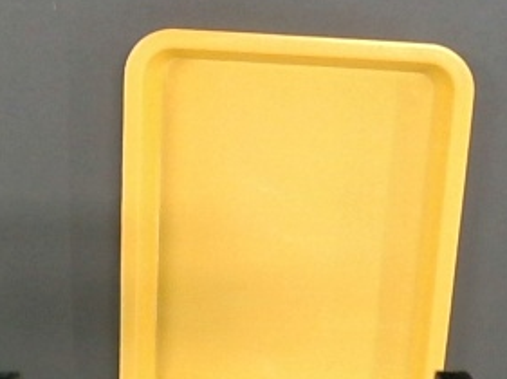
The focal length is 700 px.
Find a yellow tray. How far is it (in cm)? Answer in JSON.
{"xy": [294, 165], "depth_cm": 56.5}
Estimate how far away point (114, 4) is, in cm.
54.8
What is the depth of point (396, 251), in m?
0.576
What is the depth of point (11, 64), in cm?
56.0
